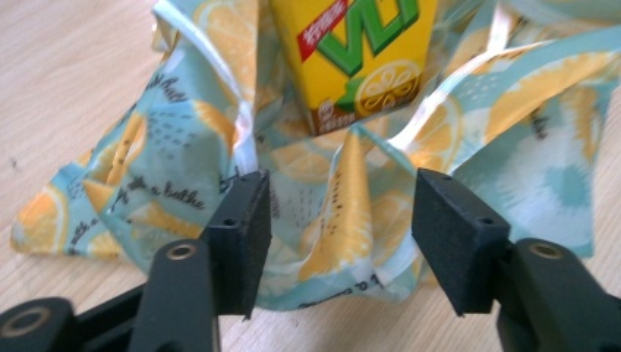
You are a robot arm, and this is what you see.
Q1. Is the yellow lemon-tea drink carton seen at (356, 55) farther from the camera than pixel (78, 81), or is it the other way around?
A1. Pixel (78, 81).

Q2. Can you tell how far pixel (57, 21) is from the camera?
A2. 11.0 inches.

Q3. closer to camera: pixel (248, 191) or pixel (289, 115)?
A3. Pixel (248, 191).

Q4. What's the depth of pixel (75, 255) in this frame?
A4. 6.6 inches.

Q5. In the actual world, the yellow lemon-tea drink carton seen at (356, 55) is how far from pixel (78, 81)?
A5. 8.5 inches.

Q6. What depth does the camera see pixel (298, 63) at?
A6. 5.5 inches.

